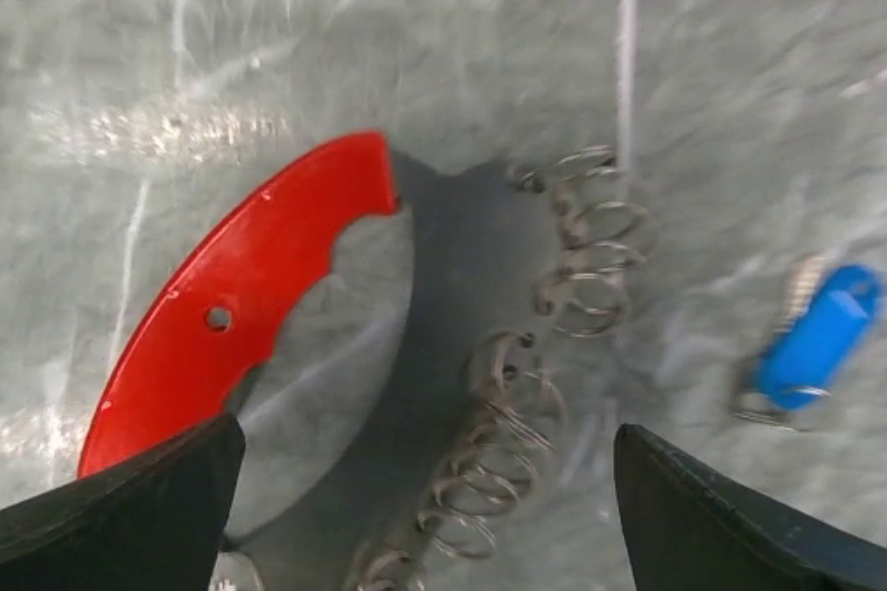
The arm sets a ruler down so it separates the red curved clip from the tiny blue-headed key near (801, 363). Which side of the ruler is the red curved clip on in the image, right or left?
left
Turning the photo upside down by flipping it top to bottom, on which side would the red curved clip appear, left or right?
left
